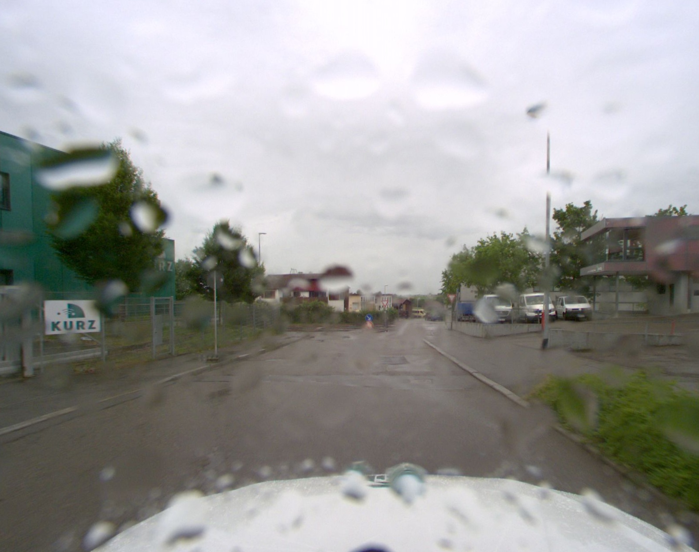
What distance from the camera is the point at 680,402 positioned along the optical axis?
161 inches

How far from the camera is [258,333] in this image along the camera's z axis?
26.5 m

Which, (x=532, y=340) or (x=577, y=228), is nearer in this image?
(x=532, y=340)

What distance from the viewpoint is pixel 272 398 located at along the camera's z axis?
25.6 feet

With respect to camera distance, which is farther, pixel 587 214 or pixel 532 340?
pixel 587 214

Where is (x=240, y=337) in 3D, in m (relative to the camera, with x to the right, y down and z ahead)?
(-5.81, 3.30, 23.36)

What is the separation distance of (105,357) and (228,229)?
18267mm

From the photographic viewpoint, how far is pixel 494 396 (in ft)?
24.5

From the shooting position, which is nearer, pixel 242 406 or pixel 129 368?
pixel 242 406

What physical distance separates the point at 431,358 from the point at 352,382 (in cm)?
568

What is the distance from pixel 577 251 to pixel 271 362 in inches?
1496

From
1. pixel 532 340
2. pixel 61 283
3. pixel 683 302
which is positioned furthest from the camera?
pixel 683 302

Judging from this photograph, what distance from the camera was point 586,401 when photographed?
17.1 feet

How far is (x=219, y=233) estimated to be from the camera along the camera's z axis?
28678mm

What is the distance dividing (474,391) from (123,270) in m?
16.1

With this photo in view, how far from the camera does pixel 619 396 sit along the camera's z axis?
488 centimetres

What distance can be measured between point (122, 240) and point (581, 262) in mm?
36085

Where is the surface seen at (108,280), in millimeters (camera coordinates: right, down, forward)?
(-9900, 266, 18537)

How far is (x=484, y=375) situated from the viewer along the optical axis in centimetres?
991

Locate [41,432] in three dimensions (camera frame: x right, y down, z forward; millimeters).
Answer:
(-4259, 2162, 6111)

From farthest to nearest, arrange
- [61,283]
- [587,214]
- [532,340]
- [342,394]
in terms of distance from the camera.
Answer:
[587,214] > [61,283] > [532,340] > [342,394]

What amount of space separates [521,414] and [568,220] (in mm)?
37104

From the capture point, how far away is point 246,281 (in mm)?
29252
